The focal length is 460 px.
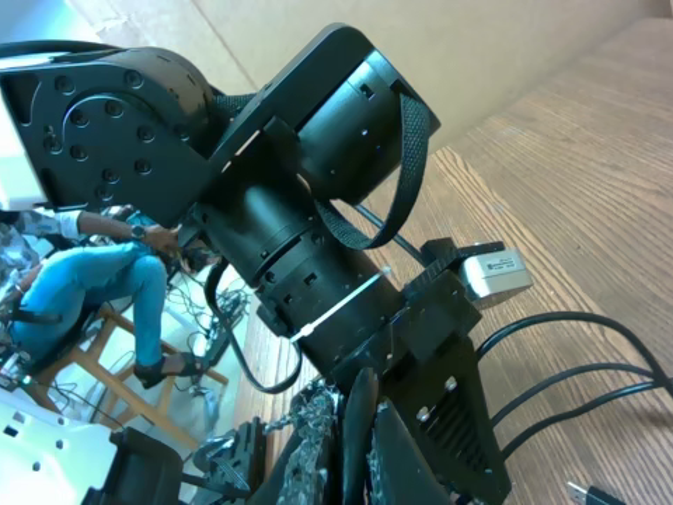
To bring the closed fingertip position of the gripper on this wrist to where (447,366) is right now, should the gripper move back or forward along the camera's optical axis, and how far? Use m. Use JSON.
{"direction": "forward", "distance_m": 0.115}

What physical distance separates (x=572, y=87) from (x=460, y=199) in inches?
10.65

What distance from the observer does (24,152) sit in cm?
18.4

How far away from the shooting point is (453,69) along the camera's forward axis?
2.485ft

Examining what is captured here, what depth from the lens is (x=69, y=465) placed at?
304 millimetres

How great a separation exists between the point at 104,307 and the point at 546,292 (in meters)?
2.006

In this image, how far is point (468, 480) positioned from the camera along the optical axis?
0.208m

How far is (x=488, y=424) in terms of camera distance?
0.717 feet

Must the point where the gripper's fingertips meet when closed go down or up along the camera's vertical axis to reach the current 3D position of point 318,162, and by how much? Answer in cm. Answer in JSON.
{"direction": "up", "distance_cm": 7.4}

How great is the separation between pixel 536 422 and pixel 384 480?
0.335m

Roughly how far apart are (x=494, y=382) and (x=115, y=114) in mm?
351

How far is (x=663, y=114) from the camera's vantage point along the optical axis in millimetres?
513

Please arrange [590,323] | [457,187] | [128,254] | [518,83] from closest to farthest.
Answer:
[590,323] < [457,187] < [518,83] < [128,254]

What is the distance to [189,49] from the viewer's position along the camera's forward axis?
71.6cm

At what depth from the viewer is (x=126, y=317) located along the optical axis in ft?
6.888

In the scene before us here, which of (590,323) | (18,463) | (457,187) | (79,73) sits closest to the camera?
(79,73)

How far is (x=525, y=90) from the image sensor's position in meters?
0.780

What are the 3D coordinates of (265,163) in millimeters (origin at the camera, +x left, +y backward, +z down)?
(33, -217, -42)

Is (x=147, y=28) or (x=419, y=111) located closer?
(x=419, y=111)

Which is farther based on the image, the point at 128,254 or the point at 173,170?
the point at 128,254

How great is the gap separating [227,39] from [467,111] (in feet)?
1.370

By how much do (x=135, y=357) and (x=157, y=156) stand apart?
7.453 feet

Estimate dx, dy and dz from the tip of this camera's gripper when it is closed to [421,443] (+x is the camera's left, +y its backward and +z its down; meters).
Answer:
(-0.032, -0.104, 0.050)

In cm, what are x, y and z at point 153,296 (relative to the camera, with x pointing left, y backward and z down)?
(75.1, -192.4, 18.2)

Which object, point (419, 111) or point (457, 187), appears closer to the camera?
point (419, 111)

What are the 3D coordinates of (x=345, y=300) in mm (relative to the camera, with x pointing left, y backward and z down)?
(-4, -204, 22)

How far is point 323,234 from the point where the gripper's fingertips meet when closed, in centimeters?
12.8
